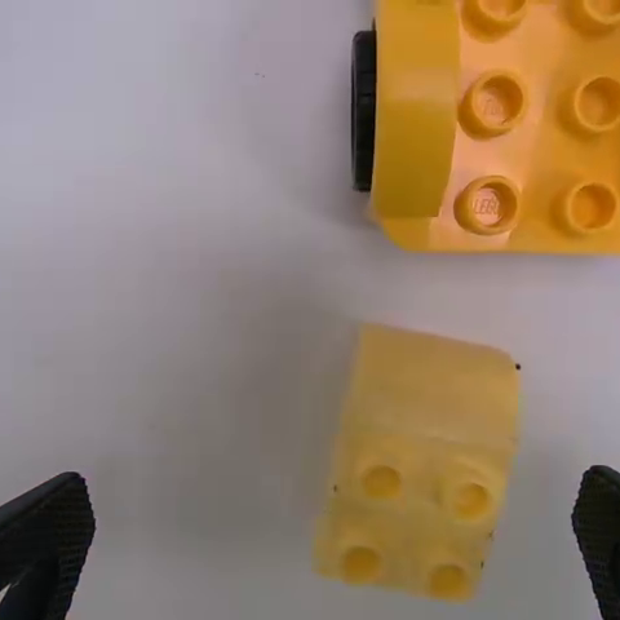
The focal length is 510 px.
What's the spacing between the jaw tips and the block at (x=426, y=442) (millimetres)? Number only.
21
